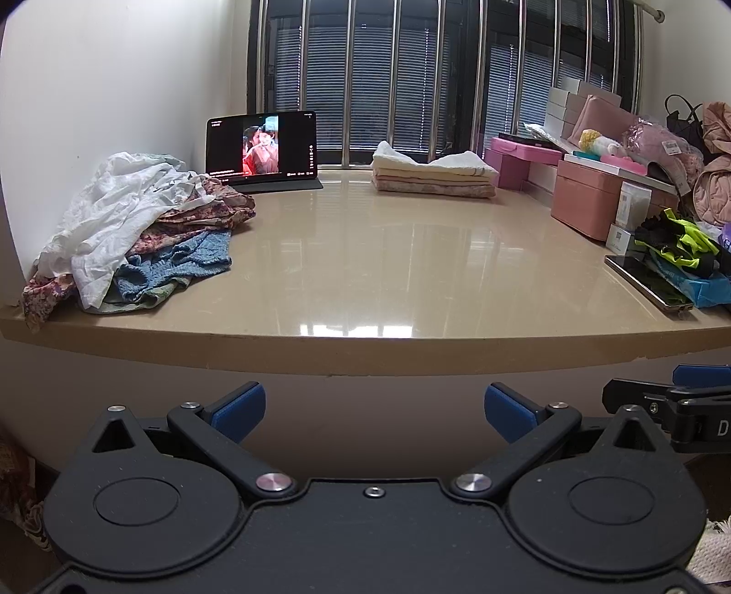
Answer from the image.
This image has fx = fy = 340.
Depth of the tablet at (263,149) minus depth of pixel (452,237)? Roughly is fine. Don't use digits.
Twenty-eight centimetres.
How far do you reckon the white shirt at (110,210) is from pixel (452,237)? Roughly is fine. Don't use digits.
Forty-eight centimetres.
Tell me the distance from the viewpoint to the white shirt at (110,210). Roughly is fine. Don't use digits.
Thirty-three centimetres.
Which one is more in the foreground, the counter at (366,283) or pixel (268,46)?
The counter at (366,283).
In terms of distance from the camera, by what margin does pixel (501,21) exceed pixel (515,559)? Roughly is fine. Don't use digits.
Sixty-eight centimetres.
